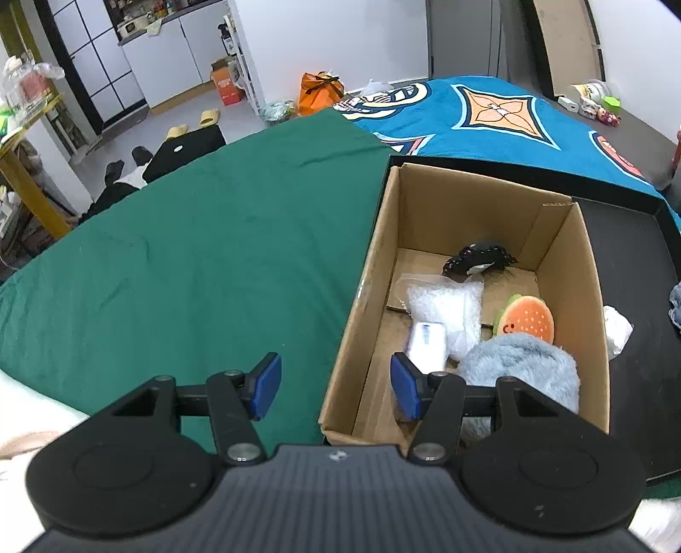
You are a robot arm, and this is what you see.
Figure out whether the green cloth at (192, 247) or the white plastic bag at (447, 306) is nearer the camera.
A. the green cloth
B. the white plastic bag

B

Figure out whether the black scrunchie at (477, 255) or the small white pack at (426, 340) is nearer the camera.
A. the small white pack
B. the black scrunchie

A

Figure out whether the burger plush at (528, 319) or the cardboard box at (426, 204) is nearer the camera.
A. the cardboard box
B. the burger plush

B

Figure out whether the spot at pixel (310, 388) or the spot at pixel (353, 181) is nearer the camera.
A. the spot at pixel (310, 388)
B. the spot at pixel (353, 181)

A

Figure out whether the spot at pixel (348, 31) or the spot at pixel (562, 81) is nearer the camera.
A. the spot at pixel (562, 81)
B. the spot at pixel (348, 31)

A

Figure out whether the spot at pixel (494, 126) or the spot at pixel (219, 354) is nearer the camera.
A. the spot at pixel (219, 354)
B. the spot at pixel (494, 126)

A

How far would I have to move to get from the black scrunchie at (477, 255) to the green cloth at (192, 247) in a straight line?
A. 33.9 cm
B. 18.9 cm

A

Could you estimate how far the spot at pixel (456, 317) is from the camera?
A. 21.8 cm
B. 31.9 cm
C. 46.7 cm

A

